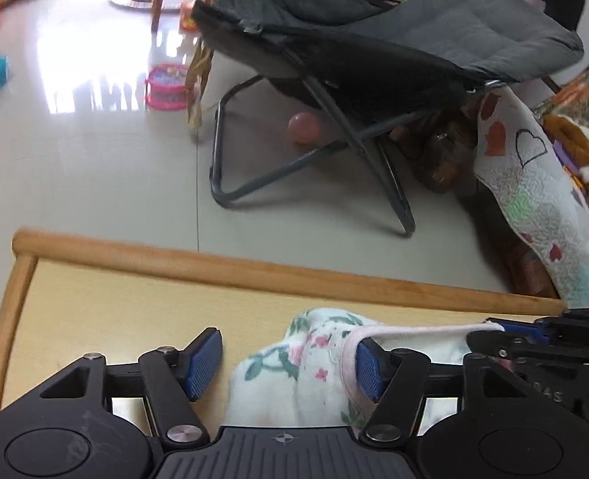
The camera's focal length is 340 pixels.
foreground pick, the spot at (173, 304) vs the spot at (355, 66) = the spot at (173, 304)
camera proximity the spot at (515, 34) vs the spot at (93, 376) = the spot at (93, 376)
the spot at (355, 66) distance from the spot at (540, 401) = 539 millimeters
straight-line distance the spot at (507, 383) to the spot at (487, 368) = 9 millimeters
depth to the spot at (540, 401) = 60 millimeters
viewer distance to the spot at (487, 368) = 83 millimeters
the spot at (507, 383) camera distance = 75 millimeters
